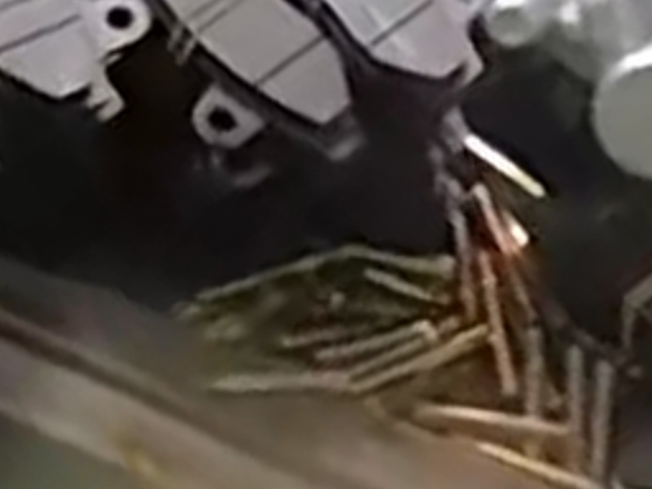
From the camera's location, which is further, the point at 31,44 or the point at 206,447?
the point at 206,447

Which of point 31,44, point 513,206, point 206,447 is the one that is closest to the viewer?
point 31,44

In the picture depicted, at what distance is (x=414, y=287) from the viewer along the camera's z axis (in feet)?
1.62

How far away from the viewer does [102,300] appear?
0.49m

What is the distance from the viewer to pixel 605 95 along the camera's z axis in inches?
17.80

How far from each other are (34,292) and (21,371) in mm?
21

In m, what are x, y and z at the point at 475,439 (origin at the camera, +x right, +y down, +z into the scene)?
(0.038, 0.050, 0.480)

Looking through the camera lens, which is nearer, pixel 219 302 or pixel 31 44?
pixel 31 44

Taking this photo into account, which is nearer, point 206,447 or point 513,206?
point 206,447

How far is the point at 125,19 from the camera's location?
0.43m

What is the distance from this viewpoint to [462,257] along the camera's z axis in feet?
1.65

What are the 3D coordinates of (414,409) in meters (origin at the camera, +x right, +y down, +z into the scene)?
(0.023, 0.042, 0.480)

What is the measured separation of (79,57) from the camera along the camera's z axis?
0.42 meters

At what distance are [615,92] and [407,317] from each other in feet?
0.28

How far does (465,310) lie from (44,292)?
112 millimetres

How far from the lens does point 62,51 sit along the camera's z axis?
0.42m

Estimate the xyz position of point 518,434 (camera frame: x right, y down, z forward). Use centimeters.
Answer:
(5.0, 4.9, 48.4)

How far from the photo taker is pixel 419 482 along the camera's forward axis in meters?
0.47

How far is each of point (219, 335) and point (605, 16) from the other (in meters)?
0.12

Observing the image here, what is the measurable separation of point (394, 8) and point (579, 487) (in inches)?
5.16

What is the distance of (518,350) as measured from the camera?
496mm

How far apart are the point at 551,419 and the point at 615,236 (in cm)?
5.0

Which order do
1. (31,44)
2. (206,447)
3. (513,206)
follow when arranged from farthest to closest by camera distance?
(513,206) > (206,447) > (31,44)
